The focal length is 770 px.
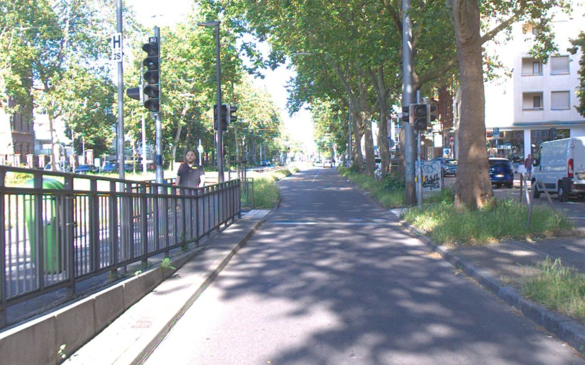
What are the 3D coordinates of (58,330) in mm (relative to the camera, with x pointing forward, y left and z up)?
(5459, 1609, -969)

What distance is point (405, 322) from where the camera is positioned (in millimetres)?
7566

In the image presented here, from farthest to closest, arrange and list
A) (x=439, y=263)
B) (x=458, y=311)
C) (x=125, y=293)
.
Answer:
(x=439, y=263) > (x=458, y=311) > (x=125, y=293)

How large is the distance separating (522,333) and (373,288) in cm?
295

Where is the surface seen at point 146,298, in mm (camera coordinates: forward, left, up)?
(8414, 1554, -1185)

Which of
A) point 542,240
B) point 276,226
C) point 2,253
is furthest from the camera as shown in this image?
point 276,226

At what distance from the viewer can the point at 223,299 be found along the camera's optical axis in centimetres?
894

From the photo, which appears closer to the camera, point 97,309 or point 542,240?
point 97,309

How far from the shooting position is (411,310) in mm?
8243

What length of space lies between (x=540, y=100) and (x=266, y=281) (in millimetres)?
61432

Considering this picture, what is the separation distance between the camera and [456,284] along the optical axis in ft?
33.4

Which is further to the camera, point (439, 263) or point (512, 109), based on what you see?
point (512, 109)

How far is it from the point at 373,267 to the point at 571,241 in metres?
4.05

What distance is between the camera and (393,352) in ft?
20.9

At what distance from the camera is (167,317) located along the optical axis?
24.5 ft

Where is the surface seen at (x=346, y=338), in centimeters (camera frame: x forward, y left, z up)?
(695, -49, -133)

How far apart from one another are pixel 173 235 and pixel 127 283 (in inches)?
131

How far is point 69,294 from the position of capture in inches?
271

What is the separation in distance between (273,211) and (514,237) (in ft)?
39.9

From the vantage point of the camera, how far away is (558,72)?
214 ft

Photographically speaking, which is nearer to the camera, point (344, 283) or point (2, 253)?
point (2, 253)

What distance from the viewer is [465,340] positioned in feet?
22.3

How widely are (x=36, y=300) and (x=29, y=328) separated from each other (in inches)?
14.0
